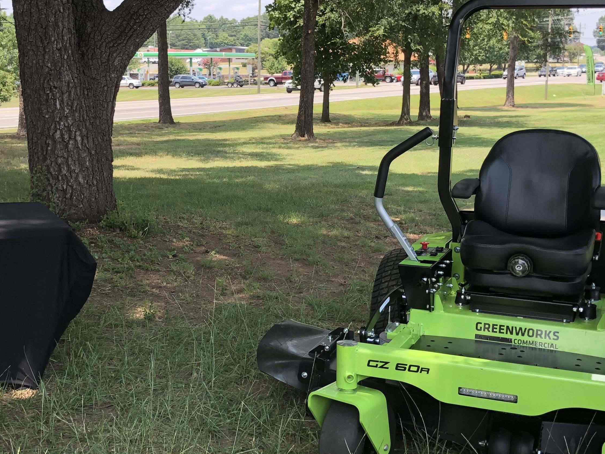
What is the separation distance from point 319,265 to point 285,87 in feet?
194

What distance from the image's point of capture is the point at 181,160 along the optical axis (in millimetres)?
15994

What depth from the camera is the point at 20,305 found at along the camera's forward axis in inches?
161

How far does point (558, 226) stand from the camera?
13.6 ft

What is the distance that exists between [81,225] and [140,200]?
279cm

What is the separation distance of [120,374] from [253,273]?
229 centimetres

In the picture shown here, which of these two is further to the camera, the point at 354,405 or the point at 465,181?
the point at 465,181

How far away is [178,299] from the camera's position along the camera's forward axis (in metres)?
5.72

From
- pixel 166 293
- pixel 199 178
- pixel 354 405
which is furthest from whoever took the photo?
pixel 199 178

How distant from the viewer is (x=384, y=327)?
4.26 m

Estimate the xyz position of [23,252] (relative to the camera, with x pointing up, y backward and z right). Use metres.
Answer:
(-0.12, -4.04, -1.36)

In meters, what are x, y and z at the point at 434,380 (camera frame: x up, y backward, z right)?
(-0.59, -3.33, 0.50)

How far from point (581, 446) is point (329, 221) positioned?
565cm

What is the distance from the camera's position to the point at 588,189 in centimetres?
416

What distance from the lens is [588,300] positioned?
3.99m

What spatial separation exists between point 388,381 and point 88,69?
13.4 feet

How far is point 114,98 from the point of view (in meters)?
6.74

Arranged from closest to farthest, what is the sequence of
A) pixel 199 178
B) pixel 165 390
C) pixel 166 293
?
pixel 165 390, pixel 166 293, pixel 199 178

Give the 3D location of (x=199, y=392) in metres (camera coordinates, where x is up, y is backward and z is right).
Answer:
(-0.81, -4.17, -0.51)

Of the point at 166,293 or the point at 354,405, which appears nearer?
the point at 354,405

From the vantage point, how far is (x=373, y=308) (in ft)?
15.9

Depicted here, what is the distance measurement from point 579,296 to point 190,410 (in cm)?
184

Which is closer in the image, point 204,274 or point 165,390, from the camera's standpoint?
point 165,390
